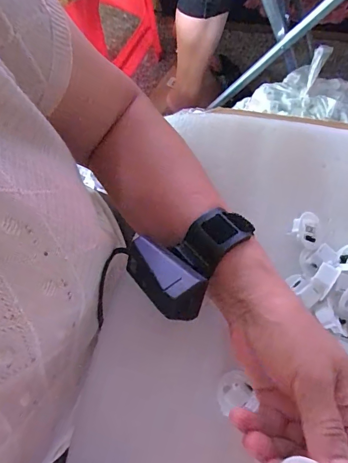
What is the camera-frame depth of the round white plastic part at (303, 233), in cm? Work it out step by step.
Opposite edges: (308, 211), (308, 250)
Real span parallel to the image plane ≈ 3.4 cm
Apparent span = 250 − 211 = 39 px
Focal length ≈ 370 px
Depth = focal length × real span / apparent span = 370 × 3.4 / 39 = 32.3 cm
